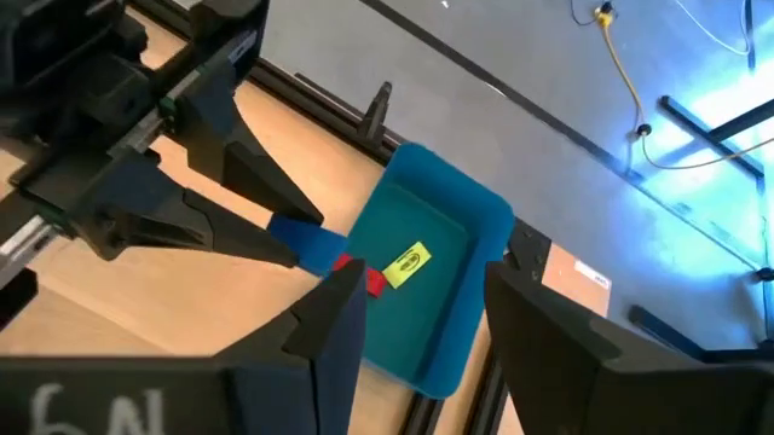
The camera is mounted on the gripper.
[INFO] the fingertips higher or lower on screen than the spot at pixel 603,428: higher
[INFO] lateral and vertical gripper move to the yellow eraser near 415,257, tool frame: 1.8 cm right and 11.6 cm down
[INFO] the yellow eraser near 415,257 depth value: 38.1 cm
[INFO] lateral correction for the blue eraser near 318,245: left
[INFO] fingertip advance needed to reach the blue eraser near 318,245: 6.1 cm
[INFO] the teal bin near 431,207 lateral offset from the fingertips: 3.6 cm right
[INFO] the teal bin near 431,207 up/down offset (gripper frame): 8.0 cm down
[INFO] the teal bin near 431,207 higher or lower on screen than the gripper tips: higher
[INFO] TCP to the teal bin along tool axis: 29.3 cm
